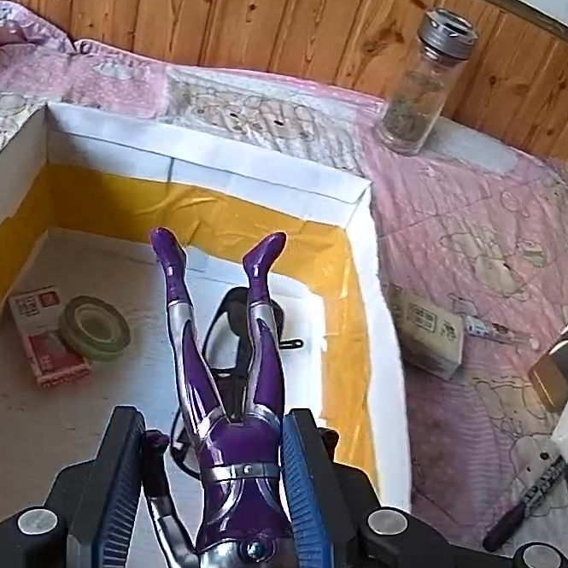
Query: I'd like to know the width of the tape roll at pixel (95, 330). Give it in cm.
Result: about 4.9cm
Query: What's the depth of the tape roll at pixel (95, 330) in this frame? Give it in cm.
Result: about 33.9cm
